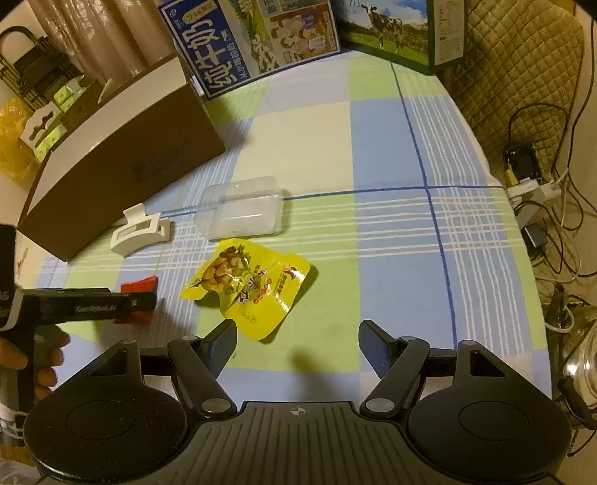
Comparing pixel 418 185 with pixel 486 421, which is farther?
pixel 418 185

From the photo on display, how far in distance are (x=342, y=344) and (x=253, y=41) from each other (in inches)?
19.27

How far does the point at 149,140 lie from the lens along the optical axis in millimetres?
288

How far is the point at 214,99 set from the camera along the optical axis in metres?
0.452

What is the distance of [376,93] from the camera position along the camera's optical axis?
0.345 m

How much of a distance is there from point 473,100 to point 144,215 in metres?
0.681

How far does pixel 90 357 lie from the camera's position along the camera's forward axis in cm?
25.5

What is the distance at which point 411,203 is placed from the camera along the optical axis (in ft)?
0.822

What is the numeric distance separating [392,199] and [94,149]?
34.8 centimetres

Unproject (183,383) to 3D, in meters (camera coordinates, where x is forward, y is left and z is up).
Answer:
(0.066, 0.031, -0.034)

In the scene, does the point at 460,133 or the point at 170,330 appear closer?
the point at 170,330

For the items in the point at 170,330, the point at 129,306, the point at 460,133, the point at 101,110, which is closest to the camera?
the point at 129,306

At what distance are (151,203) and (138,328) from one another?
181 millimetres

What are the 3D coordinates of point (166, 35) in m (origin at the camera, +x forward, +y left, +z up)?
(1.066, 0.746, 1.257)

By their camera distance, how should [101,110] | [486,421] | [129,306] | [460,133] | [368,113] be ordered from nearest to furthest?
[486,421] < [129,306] < [460,133] < [368,113] < [101,110]

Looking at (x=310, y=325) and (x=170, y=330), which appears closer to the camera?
(x=310, y=325)

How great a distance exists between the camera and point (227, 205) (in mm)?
288

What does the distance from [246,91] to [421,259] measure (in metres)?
0.417

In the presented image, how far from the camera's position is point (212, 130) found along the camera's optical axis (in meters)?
0.322

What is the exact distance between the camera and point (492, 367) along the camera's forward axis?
2.62 inches

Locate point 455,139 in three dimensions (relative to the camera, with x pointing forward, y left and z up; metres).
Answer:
(0.274, -0.188, 0.142)

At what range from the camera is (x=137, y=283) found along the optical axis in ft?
0.906

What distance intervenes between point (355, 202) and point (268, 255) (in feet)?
0.327
